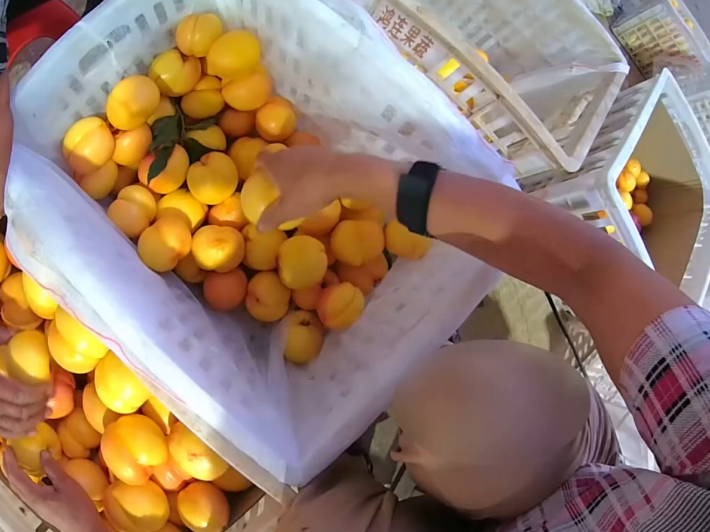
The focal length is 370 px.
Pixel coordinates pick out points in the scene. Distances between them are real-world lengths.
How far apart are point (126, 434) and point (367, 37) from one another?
1.488 feet

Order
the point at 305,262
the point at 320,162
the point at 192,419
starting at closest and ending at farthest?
1. the point at 192,419
2. the point at 320,162
3. the point at 305,262

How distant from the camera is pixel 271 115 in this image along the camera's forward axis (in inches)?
19.81

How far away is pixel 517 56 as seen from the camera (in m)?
0.61

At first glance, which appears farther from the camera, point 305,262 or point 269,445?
point 305,262

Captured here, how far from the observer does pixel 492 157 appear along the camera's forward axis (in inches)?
12.97

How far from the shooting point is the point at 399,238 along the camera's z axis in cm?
49.6

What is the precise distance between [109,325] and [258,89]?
0.38 metres

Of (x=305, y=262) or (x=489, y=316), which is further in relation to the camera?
(x=489, y=316)

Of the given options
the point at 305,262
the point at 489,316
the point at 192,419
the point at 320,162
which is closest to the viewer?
the point at 192,419

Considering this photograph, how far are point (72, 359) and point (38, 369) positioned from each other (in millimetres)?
48

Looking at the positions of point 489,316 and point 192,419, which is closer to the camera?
point 192,419

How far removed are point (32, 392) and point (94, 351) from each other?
8.6 cm

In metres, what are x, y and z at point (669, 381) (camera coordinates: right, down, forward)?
(0.165, 0.052, 0.131)

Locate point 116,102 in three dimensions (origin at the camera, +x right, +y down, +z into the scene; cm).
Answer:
(-29.1, -21.5, 35.4)

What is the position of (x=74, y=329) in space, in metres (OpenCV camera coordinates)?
(-0.268, 0.052, 0.272)

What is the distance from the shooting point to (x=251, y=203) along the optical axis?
1.283 ft

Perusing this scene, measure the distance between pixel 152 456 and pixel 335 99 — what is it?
1.515 feet

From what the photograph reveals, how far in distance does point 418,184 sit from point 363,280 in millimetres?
296

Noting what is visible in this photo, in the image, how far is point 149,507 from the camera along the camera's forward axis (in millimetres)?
279

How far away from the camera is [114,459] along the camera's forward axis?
0.27 meters

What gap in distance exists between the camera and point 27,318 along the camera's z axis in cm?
28.6

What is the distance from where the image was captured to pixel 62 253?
24.1 cm
